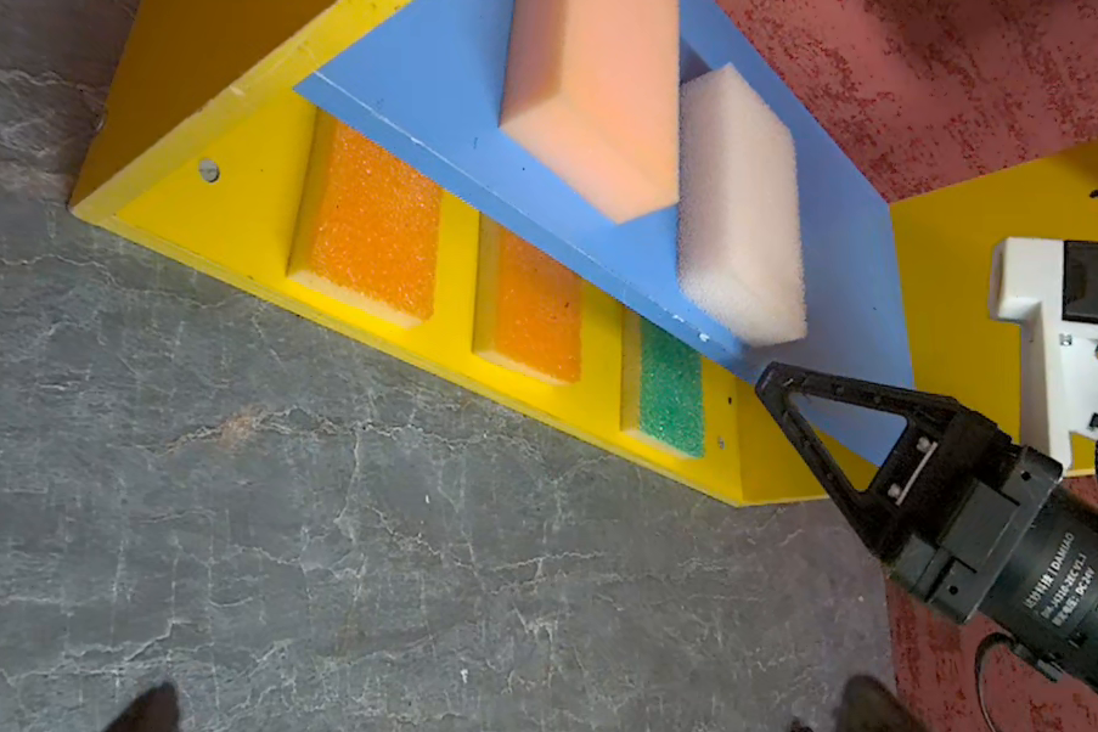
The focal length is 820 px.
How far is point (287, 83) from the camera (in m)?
0.234
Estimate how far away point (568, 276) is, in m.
0.486
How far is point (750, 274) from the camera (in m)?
0.351
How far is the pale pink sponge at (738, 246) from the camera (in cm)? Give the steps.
Physical span ≈ 12.1 cm
Edges: (727, 67), (745, 343)
Span in the image = sqrt((745 - 727)^2 + (343 - 67)^2) = 277 px
Depth = focal length * physical span / span in the image = 820 * 12.1 / 277 = 35.8 cm
